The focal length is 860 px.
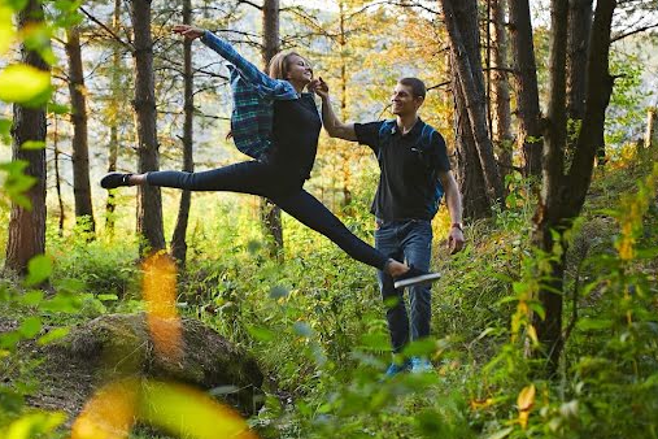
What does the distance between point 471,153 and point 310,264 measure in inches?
131

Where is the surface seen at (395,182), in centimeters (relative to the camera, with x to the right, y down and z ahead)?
(47, -27, 631)

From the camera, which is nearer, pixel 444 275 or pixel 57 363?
pixel 57 363

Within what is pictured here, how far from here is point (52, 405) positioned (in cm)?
477

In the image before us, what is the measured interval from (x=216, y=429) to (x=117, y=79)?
53.9ft

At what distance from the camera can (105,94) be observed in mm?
24798

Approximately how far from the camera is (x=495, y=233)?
9.58 metres

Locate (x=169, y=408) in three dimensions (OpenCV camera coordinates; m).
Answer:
(-1.01, 1.20, 5.39)

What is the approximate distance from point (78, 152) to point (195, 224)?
10.3 ft

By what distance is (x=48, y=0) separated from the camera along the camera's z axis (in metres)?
2.14

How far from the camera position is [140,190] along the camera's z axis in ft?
42.3

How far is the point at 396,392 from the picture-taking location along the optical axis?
252 centimetres

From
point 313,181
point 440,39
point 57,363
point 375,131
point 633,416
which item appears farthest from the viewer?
point 313,181

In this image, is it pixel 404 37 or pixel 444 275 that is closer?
pixel 444 275

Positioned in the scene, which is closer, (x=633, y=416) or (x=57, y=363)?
(x=633, y=416)

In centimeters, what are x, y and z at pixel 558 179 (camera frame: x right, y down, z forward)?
(105, -18, 411)

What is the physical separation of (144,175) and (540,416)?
407cm

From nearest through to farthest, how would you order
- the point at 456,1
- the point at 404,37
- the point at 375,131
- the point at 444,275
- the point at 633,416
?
the point at 633,416 < the point at 375,131 < the point at 444,275 < the point at 456,1 < the point at 404,37

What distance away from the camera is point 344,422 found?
3.96 metres

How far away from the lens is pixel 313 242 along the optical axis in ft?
45.6

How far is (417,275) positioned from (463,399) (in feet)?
5.91

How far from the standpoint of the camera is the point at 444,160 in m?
6.24

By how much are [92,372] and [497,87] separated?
41.0ft
